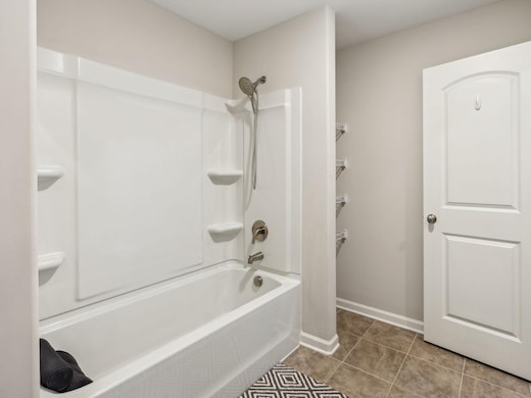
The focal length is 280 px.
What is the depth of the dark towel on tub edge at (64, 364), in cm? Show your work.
Edges: (39, 350), (92, 381)
Real span ≈ 22.8 cm
Span in pixels = sqrt((92 - 39)^2 + (381 - 350)^2) = 61 px
Depth = focal length * real span / span in pixels = 280 * 22.8 / 61 = 104.7 cm
